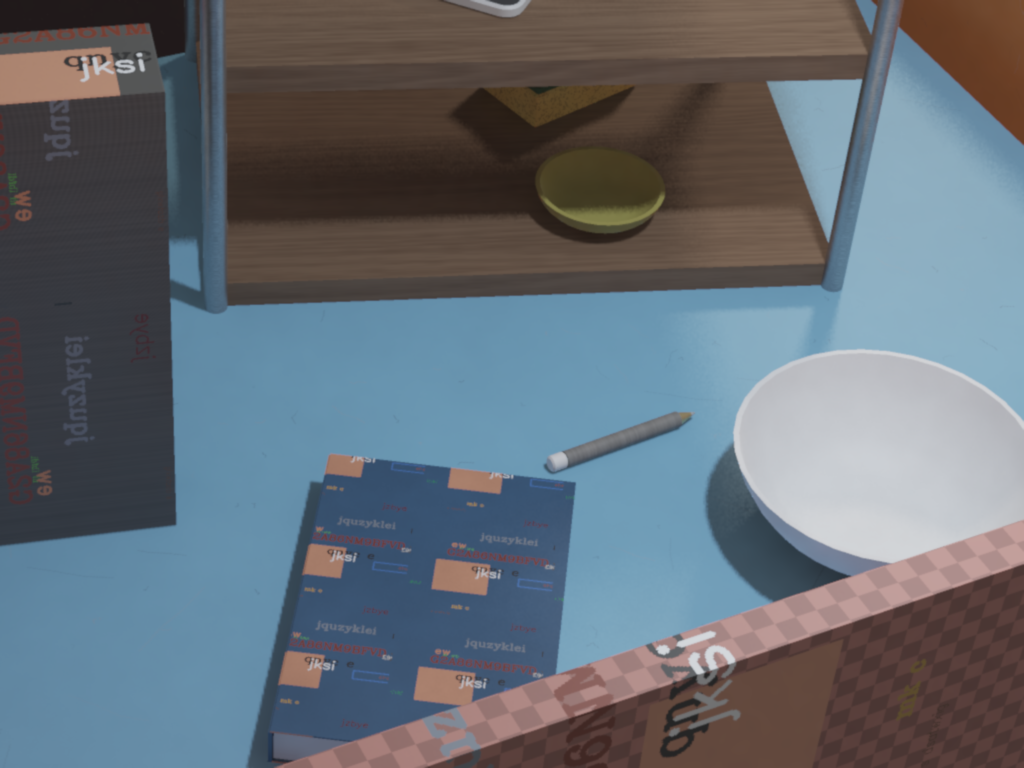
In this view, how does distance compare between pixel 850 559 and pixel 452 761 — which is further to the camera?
pixel 850 559

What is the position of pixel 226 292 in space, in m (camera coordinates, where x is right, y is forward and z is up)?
(-0.169, 1.425, 0.054)

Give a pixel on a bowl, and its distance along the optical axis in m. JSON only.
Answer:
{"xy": [599, 189], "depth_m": 1.514}

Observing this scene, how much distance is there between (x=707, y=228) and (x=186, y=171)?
33.3 cm

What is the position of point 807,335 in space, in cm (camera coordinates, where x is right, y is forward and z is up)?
(17.9, 145.6, 2.9)

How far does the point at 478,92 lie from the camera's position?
159.1 cm

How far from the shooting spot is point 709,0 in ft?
4.626

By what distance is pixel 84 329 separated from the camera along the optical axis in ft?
3.908

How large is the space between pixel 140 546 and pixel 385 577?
138 millimetres

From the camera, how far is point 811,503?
1.340 metres

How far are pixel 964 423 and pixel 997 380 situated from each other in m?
0.092

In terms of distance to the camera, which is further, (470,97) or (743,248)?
(470,97)

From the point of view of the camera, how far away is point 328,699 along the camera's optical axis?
3.881 ft

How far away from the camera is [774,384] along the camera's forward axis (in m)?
1.344

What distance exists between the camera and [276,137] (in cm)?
153.7

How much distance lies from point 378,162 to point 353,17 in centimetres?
17.1

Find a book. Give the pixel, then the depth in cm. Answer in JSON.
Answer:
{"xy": [419, 598], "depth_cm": 123.8}

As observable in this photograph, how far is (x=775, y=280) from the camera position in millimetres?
1485

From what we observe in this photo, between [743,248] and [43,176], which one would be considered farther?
[743,248]
